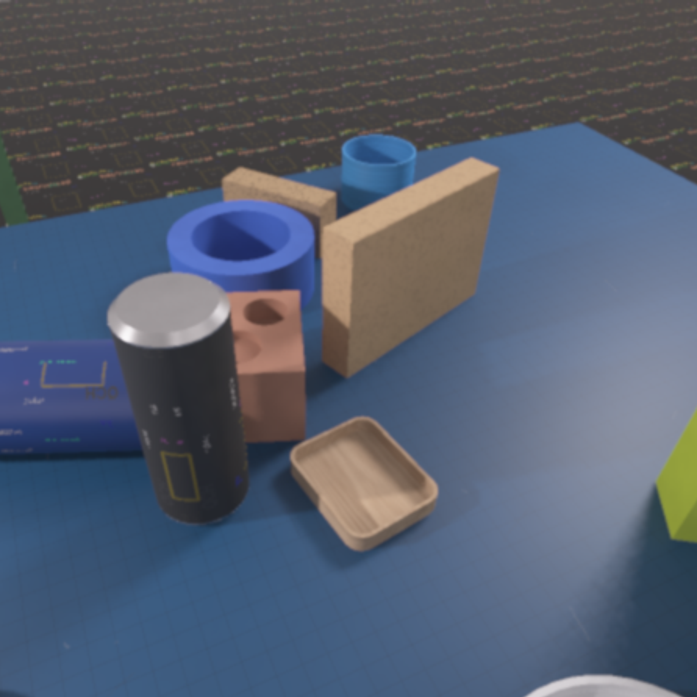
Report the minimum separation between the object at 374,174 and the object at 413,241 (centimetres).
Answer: 12
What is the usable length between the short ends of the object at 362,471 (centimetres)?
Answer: 7
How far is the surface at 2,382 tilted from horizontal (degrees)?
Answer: 32
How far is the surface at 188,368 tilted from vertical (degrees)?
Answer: 0
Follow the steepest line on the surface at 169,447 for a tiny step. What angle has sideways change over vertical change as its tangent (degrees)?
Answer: 0
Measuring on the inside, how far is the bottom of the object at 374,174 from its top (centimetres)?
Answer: 4
